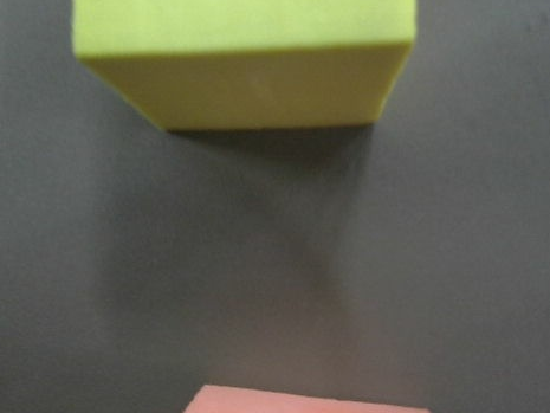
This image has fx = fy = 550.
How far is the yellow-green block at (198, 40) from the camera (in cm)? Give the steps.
Physical size ≈ 6.2 cm
Opposite edges: (72, 40), (414, 40)
Size in the image = 414 - 72 = 342 px
Distance from the camera = focal length × physical size / size in the image = 550 × 6.2 / 342 = 10.0 cm
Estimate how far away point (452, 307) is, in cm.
15.0
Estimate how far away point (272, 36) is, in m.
0.10
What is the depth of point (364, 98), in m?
0.13
